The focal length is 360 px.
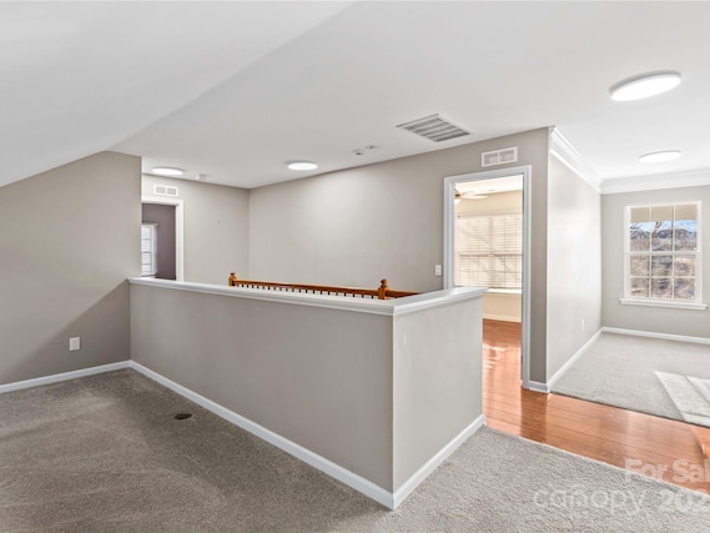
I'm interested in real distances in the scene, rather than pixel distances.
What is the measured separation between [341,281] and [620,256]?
442cm

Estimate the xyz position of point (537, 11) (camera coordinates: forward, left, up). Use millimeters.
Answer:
(1745, -871, 1218)

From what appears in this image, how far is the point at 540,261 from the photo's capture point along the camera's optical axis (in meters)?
3.43

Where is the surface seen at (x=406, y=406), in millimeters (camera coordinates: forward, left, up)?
(1879, -263, -720)

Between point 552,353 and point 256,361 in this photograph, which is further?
point 552,353

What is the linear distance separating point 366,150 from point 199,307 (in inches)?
97.1

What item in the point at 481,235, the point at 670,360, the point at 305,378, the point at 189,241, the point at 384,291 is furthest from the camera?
the point at 481,235

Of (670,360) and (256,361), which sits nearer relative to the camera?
(256,361)

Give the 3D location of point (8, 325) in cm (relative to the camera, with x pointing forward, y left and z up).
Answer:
(337, 322, -54)

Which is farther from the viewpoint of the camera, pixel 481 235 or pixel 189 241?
pixel 481 235

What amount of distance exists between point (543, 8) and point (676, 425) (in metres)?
3.01

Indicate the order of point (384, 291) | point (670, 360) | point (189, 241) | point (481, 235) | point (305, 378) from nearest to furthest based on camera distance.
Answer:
point (305, 378) < point (384, 291) < point (670, 360) < point (189, 241) < point (481, 235)

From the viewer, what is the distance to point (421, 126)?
335 cm

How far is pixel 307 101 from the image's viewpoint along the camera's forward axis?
2796 mm

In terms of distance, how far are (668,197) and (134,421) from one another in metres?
7.12

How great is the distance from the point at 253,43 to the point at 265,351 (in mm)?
1764

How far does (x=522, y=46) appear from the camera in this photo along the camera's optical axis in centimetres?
205

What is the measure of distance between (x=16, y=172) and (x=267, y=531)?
3.07m

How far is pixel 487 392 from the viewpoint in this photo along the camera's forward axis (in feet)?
11.2

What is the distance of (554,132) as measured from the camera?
11.2 feet

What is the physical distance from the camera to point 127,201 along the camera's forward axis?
13.4 ft

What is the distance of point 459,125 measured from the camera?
3.30 metres

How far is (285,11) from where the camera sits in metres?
1.52
